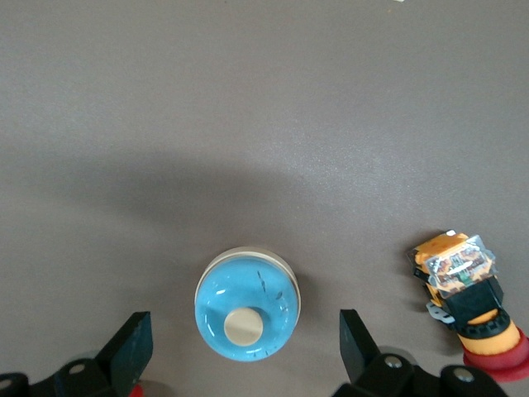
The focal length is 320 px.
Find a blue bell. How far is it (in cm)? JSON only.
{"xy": [246, 303], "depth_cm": 16.5}
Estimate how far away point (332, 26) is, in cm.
18.9
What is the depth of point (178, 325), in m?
0.204
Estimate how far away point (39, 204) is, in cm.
20.2
